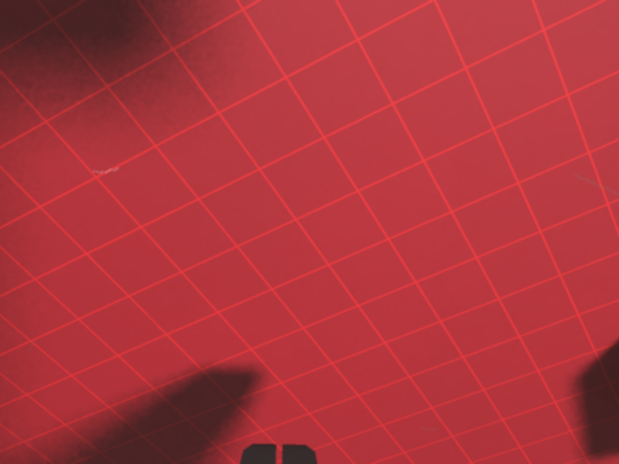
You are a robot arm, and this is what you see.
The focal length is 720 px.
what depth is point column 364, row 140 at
116 millimeters

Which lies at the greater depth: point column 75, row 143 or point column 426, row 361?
Point column 426, row 361

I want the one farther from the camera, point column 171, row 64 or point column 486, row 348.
Point column 486, row 348

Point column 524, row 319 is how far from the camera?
142 millimeters

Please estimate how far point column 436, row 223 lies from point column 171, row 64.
53 millimeters

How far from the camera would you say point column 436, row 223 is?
127 millimeters

